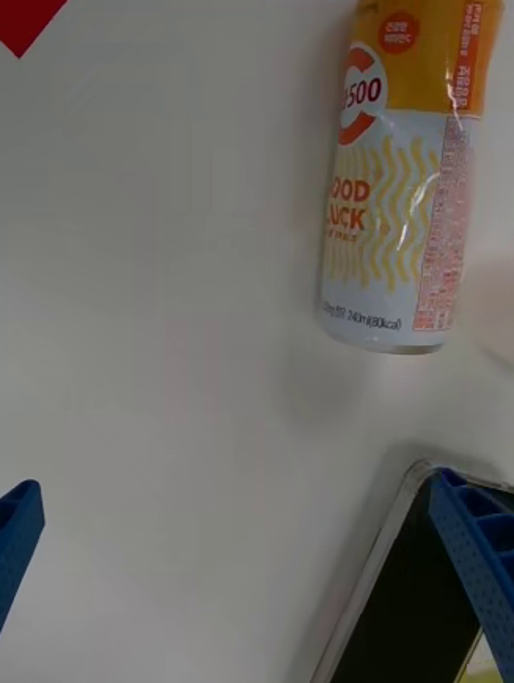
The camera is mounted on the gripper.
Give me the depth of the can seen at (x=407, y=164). 8.4 inches.
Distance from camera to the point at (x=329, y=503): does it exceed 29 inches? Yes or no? No.
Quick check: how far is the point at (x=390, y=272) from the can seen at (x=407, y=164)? 1.5 inches.
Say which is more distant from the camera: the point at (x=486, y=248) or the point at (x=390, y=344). The point at (x=486, y=248).
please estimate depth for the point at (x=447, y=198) 8.5 inches.
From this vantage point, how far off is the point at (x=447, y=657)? 12.1 inches.
